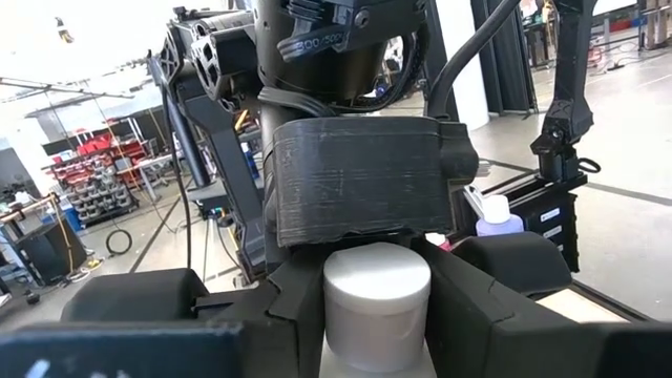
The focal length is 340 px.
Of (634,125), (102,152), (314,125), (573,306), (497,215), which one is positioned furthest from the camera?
(102,152)

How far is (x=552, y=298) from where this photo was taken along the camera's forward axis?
0.437m

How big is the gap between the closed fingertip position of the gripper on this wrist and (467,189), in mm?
528

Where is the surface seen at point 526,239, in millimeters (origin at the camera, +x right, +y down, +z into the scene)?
(76, 19, 136)

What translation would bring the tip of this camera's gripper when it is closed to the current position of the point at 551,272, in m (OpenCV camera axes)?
(0.072, 0.012, 0.021)

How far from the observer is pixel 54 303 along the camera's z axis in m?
3.053

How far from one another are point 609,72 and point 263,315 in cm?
629.1

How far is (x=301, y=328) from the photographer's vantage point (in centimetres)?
6.6

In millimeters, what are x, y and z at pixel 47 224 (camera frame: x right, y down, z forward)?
(-3167, 348, 3657)

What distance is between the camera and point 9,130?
4099 mm

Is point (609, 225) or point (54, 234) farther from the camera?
point (54, 234)

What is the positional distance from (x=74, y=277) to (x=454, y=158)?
4.473 meters

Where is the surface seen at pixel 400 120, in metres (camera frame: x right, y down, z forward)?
(0.016, -0.019, 0.090)

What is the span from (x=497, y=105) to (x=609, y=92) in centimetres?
132.5

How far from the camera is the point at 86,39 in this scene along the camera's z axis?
4.224 metres

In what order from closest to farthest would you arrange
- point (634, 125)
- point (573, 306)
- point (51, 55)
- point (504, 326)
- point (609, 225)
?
point (504, 326), point (573, 306), point (609, 225), point (634, 125), point (51, 55)

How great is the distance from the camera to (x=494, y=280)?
0.245 ft

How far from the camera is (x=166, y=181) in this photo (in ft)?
17.362

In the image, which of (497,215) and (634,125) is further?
(634,125)

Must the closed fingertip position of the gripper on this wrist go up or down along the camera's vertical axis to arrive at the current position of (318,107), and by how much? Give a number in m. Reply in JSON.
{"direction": "up", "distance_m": 0.053}

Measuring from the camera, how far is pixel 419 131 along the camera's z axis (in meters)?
0.090

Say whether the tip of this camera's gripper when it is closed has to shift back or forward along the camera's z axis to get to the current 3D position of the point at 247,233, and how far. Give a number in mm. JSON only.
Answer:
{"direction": "forward", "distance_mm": 391}

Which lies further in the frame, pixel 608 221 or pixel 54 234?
pixel 54 234

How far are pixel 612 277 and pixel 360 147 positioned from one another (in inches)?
74.05

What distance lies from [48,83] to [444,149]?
18.384 ft

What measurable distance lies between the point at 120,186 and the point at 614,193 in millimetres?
5524

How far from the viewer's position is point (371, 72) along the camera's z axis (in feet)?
0.456
